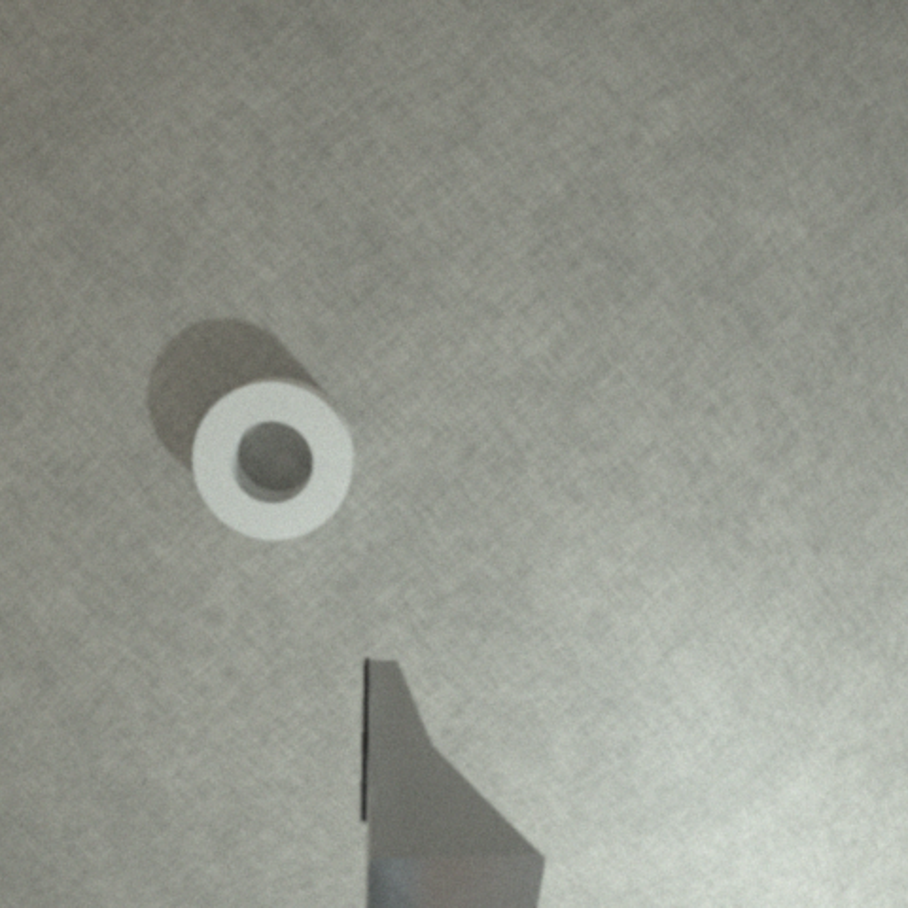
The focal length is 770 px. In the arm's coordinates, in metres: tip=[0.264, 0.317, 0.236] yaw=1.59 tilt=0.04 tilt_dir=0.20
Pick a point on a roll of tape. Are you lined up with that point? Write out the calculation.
Roll of tape: pixel (252, 498)
Spot straight below the gripper: (271, 462)
Gap right in the image ~ -0.005 m
Gap up in the image ~ -0.010 m
Image right, in the arm's axes = (cos(yaw), sin(yaw)) = (cos(1.59), sin(1.59)) = (-0.019, 1.000)
Image up, in the arm's axes = (-sin(yaw), cos(yaw)) = (-1.000, -0.019)
Move = gap right * image right + gap up * image up = -0.005 * (-0.019, 1.000) + (-0.010) * (-1.000, -0.019) = (0.010, -0.005) m
Goal = tip + move = (0.264, 0.317) + (0.010, -0.005) = (0.274, 0.312) m
Distance to move = sqrt(0.010**2 + (-0.005)**2) = 0.011 m
Lined up (within 0.02 m)? 0.011 < 0.02, so yes
